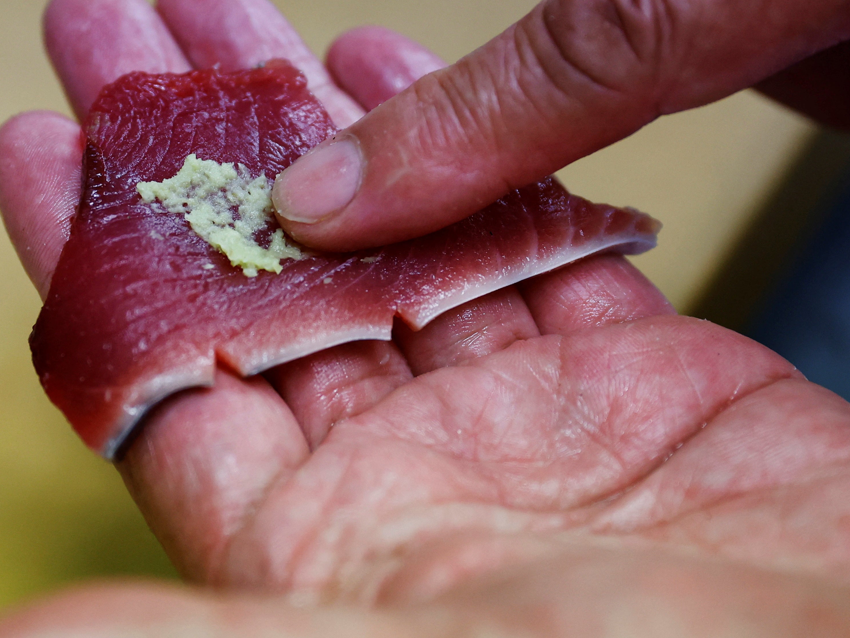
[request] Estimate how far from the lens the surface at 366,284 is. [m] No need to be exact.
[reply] 0.16
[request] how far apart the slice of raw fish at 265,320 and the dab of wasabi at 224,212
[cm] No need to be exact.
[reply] 2
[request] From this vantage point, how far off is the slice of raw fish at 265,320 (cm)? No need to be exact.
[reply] 15
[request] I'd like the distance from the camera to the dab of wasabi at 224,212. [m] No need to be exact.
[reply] 0.16
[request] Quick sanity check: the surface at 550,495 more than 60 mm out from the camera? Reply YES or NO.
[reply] YES.
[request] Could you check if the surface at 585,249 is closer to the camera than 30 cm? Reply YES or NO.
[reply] YES.
